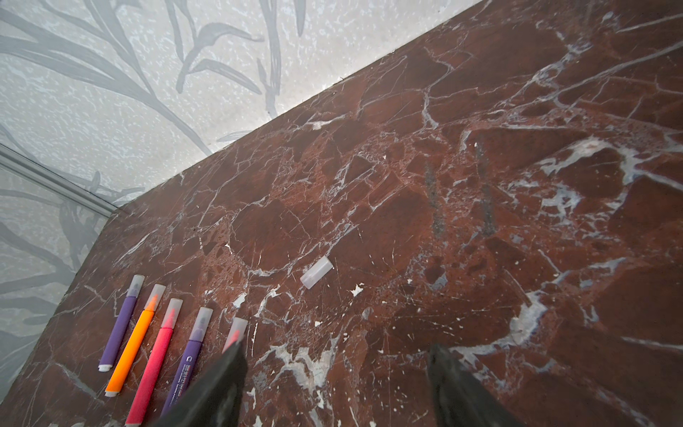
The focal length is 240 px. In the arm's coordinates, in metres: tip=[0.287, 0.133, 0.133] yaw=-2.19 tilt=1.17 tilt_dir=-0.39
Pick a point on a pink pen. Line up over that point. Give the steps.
Pink pen: at (162, 346)
Spot straight below the gripper: (410, 381)
Error right in the image ≈ -0.307 m
Error up in the image ≈ 0.041 m
Image right, in the arm's axes = (cos(yaw), sin(yaw)) = (cos(-2.19), sin(-2.19)) = (-0.580, -0.814)
Image up, in the arm's axes = (-sin(yaw), cos(yaw)) = (0.814, -0.580)
Move = error right × image right + error up × image up = -0.307 × (-0.580, -0.814) + 0.041 × (0.814, -0.580) = (0.211, 0.226) m
Target = tip + move = (0.287, 0.133) + (0.211, 0.226) = (0.498, 0.359) m
Distance to move = √(0.211² + 0.226²) = 0.309 m
Lined up to begin with (within 0.02 m)? 0.309 ≥ 0.02, so no
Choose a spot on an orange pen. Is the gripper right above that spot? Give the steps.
Orange pen: at (115, 386)
Spot straight below the gripper: (410, 381)
Error right in the image ≈ -0.373 m
Error up in the image ≈ 0.002 m
Image right, in the arm's axes = (cos(yaw), sin(yaw)) = (cos(-2.19), sin(-2.19)) = (-0.580, -0.814)
Image up, in the arm's axes = (-sin(yaw), cos(yaw)) = (0.814, -0.580)
Move = error right × image right + error up × image up = -0.373 × (-0.580, -0.814) + 0.002 × (0.814, -0.580) = (0.218, 0.302) m
Target = tip + move = (0.287, 0.133) + (0.218, 0.302) = (0.505, 0.435) m
Distance to move = √(0.218² + 0.302²) = 0.372 m
Lined up (within 0.02 m)? 0.372 ≥ 0.02, so no
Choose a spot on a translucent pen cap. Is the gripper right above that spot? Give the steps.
Translucent pen cap: at (200, 326)
Spot straight below the gripper: (410, 381)
Error right in the image ≈ -0.243 m
Error up in the image ≈ 0.057 m
Image right, in the arm's axes = (cos(yaw), sin(yaw)) = (cos(-2.19), sin(-2.19)) = (-0.580, -0.814)
Image up, in the arm's axes = (-sin(yaw), cos(yaw)) = (0.814, -0.580)
Move = error right × image right + error up × image up = -0.243 × (-0.580, -0.814) + 0.057 × (0.814, -0.580) = (0.187, 0.165) m
Target = tip + move = (0.287, 0.133) + (0.187, 0.165) = (0.474, 0.298) m
Distance to move = √(0.187² + 0.165²) = 0.249 m
Lined up (within 0.02 m)? 0.249 ≥ 0.02, so no
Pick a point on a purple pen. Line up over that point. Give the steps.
Purple pen: at (112, 347)
Spot straight below the gripper: (410, 381)
Error right in the image ≈ -0.420 m
Error up in the image ≈ 0.047 m
Image right, in the arm's axes = (cos(yaw), sin(yaw)) = (cos(-2.19), sin(-2.19)) = (-0.580, -0.814)
Image up, in the arm's axes = (-sin(yaw), cos(yaw)) = (0.814, -0.580)
Move = error right × image right + error up × image up = -0.420 × (-0.580, -0.814) + 0.047 × (0.814, -0.580) = (0.282, 0.315) m
Target = tip + move = (0.287, 0.133) + (0.282, 0.315) = (0.569, 0.448) m
Distance to move = √(0.282² + 0.315²) = 0.423 m
Lined up to begin with (within 0.02 m)? 0.423 ≥ 0.02, so no
